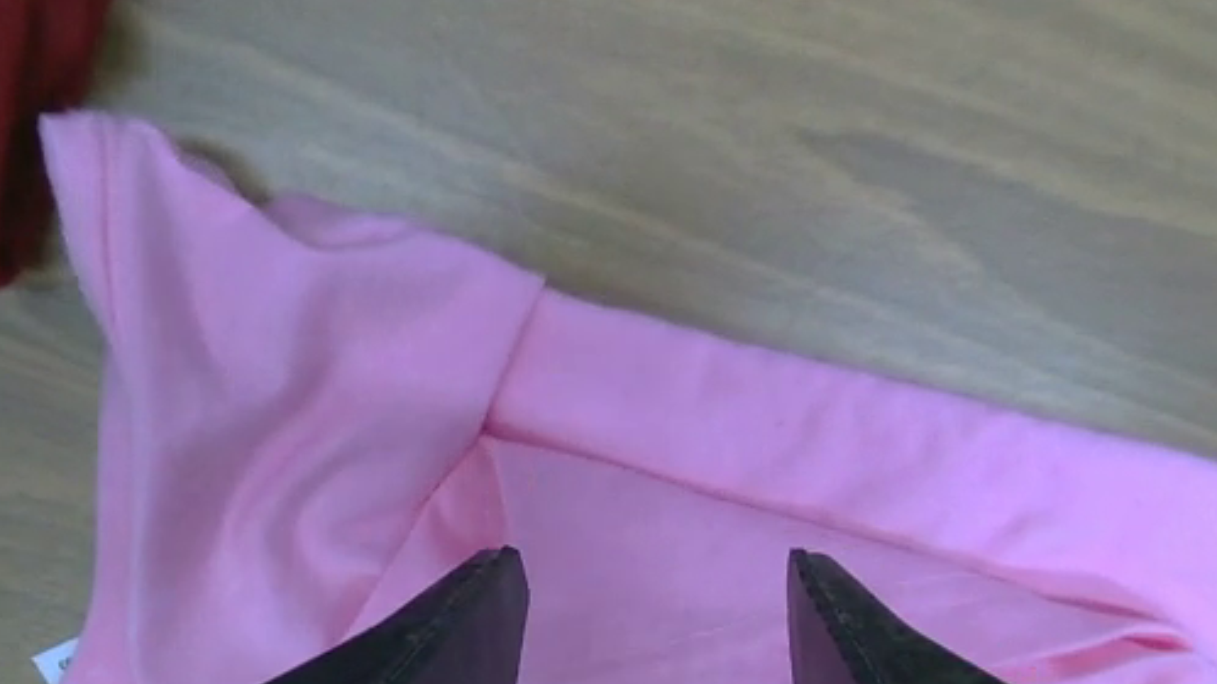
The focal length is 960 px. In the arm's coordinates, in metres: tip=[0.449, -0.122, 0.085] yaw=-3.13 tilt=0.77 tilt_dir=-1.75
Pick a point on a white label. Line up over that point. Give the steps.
White label: pixel (52, 660)
Where the gripper would land: (612, 501)
Error right in the image ≈ -0.118 m
Error up in the image ≈ -0.031 m
Image right, in the arm's axes = (cos(yaw), sin(yaw)) = (cos(-3.13), sin(-3.13)) = (-1.000, -0.012)
Image up, in the arm's axes = (-sin(yaw), cos(yaw)) = (0.012, -1.000)
Move = error right * image right + error up * image up = -0.118 * (-1.000, -0.012) + (-0.031) * (0.012, -1.000) = (0.118, 0.032) m
New position = tip + move = (0.449, -0.122) + (0.118, 0.032) = (0.567, -0.090) m
Distance to move = sqrt(0.118^2 + 0.032^2) = 0.122 m
Lined up before moving (within 0.02 m)? 0.122 >= 0.02, so no
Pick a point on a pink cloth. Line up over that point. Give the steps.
Pink cloth: pixel (350, 401)
Where the gripper would land: (612, 501)
Error right in the image ≈ -0.053 m
Error up in the image ≈ 0.024 m
Image right, in the arm's axes = (cos(yaw), sin(yaw)) = (cos(-3.13), sin(-3.13)) = (-1.000, -0.012)
Image up, in the arm's axes = (-sin(yaw), cos(yaw)) = (0.012, -1.000)
Move = error right * image right + error up * image up = -0.053 * (-1.000, -0.012) + 0.024 * (0.012, -1.000) = (0.053, -0.023) m
New position = tip + move = (0.449, -0.122) + (0.053, -0.023) = (0.502, -0.145) m
Distance to move = sqrt(0.053^2 + (-0.023)^2) = 0.058 m
Lined up before moving (within 0.02 m)? 0.058 >= 0.02, so no
